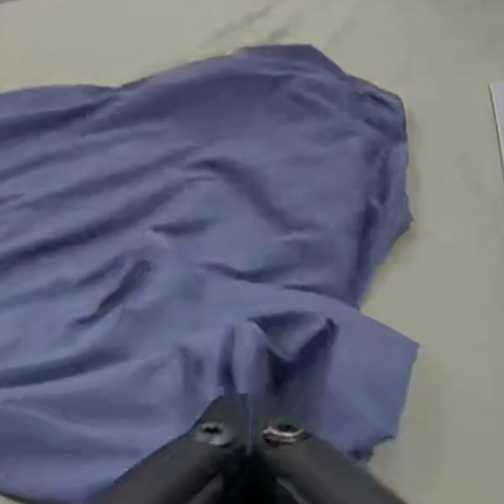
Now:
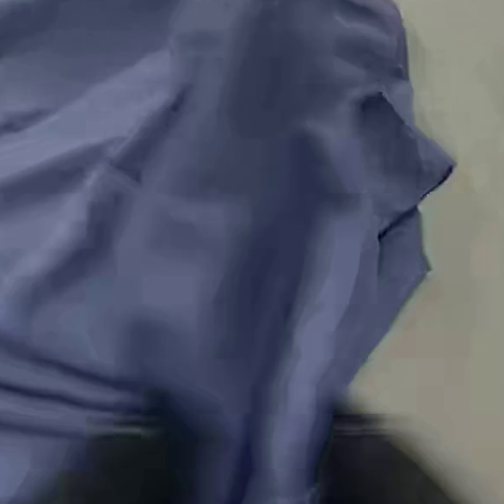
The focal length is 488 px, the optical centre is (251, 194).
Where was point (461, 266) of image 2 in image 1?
[429, 223]
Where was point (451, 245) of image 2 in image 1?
[424, 215]
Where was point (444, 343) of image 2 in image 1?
[420, 252]
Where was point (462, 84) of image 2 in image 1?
[437, 144]
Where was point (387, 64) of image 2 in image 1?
[394, 133]
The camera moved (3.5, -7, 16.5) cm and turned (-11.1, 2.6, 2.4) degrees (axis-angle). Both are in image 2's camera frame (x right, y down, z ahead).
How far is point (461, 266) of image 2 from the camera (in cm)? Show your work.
In image 1: (429, 223)
Lens distortion: too large to triangulate
Depth by eye ≈ 15.3 cm
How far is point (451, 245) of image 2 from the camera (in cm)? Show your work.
In image 1: (424, 215)
Lens distortion: too large to triangulate
Depth by eye ≈ 15.8 cm
